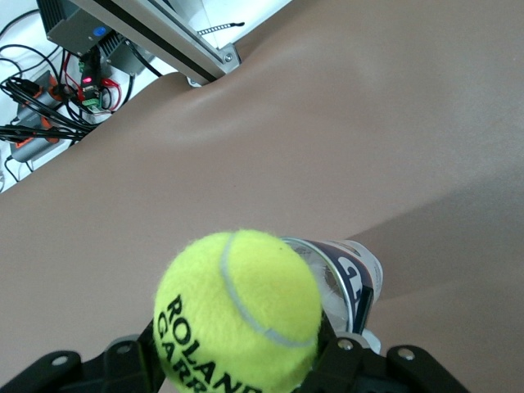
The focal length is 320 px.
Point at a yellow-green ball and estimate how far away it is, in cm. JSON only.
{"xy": [239, 306], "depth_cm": 10.3}
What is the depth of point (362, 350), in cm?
10.8
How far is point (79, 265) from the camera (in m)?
0.514
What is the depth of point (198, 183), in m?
0.434
